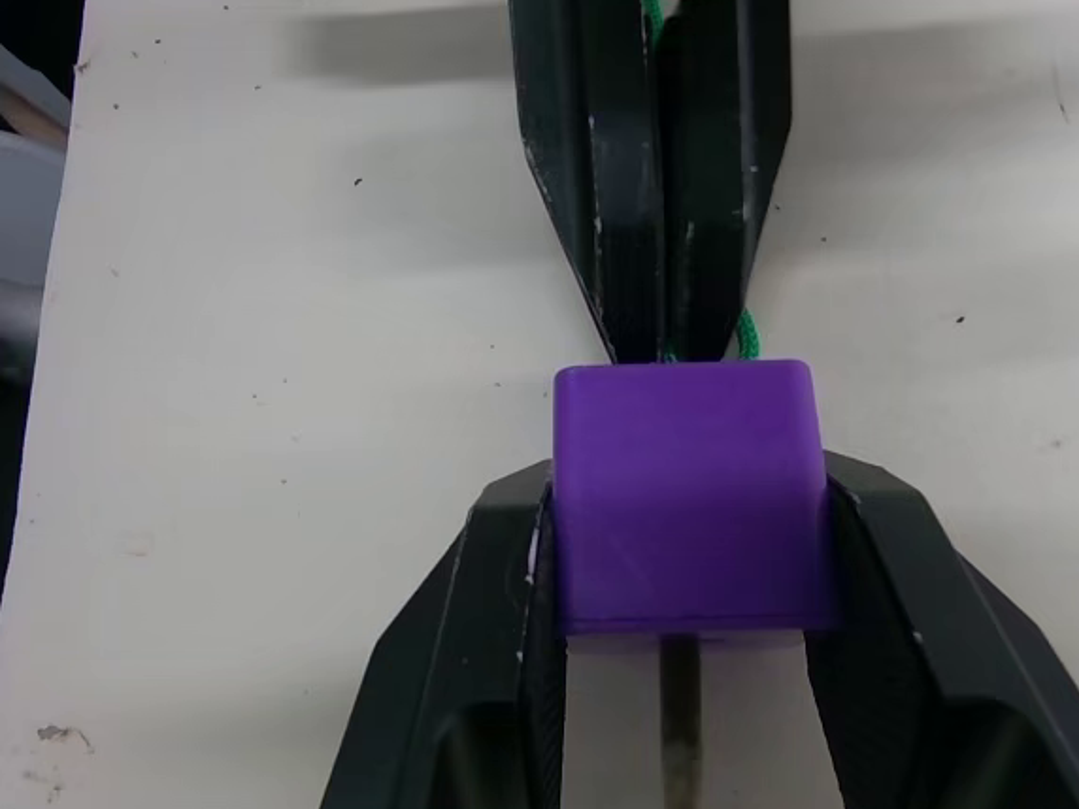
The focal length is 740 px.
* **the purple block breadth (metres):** 0.03
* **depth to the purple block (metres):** 0.08
